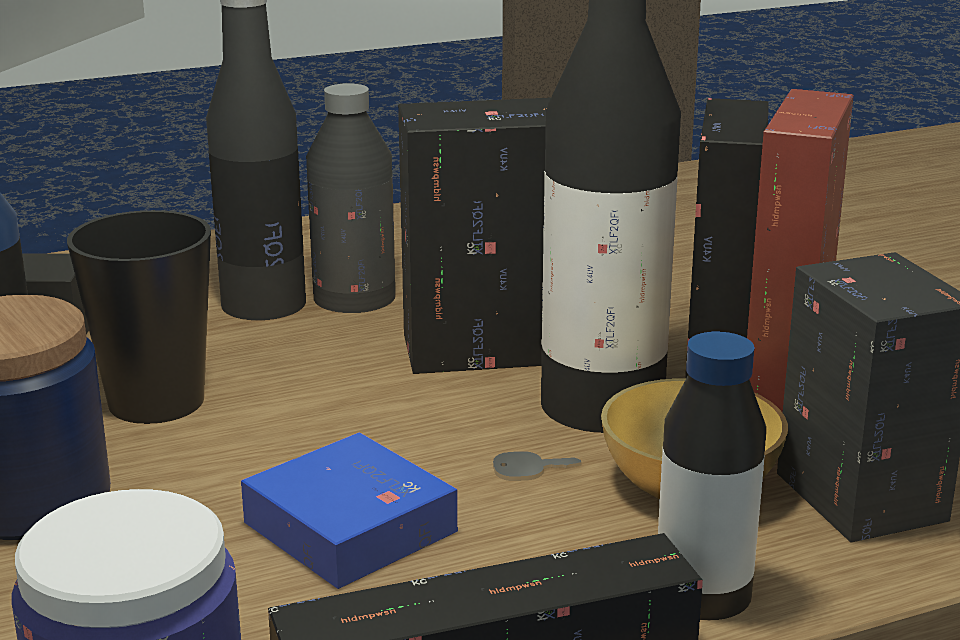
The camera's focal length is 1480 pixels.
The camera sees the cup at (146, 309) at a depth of 848 millimeters.
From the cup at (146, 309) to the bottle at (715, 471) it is 354 millimeters.
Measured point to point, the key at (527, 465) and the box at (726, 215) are 185 millimeters apart.
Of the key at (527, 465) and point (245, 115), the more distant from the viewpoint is point (245, 115).
